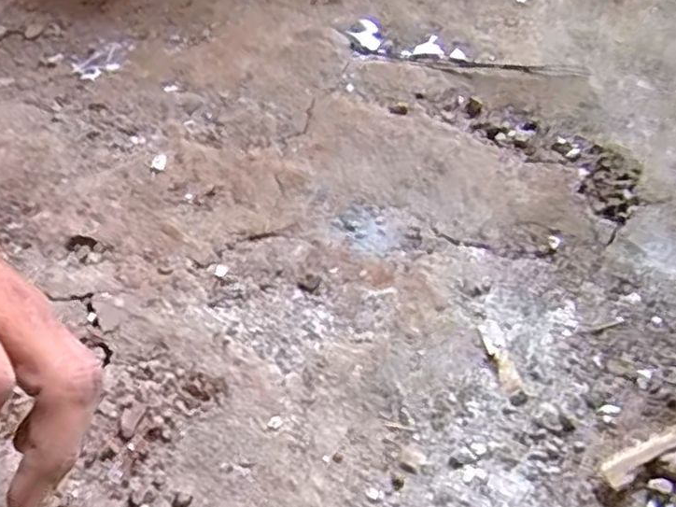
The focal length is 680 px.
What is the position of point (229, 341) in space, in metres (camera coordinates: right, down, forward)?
(-0.067, 0.054, 0.425)

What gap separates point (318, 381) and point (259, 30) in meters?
0.39

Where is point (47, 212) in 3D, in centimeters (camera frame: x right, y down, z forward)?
(-21.4, -3.1, 50.3)

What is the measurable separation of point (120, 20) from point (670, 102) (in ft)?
1.78

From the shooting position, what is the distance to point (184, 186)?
0.52m

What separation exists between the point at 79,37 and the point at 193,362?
17.21 inches

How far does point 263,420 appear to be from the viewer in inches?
15.30

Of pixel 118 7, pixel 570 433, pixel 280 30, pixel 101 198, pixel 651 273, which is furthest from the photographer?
pixel 118 7

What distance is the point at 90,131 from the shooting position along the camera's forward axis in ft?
1.89

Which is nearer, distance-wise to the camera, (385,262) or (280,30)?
(385,262)

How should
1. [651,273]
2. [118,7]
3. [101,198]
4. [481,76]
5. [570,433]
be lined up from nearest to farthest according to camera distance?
[570,433] → [651,273] → [101,198] → [481,76] → [118,7]

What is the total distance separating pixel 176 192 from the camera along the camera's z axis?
1.692 ft

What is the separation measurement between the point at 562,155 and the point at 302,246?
0.699 feet

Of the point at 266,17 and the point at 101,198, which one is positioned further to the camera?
the point at 266,17

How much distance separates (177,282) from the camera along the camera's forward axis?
46.0 centimetres

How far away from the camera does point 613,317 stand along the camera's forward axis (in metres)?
0.43

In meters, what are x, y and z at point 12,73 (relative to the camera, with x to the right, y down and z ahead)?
(-0.314, -0.174, 0.653)

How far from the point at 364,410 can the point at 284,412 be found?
4.6cm

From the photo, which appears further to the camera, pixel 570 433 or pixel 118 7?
pixel 118 7

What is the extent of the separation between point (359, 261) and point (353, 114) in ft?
0.49

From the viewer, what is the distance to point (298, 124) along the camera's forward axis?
56.1 cm

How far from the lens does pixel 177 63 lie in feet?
2.10

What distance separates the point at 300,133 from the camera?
55.4cm
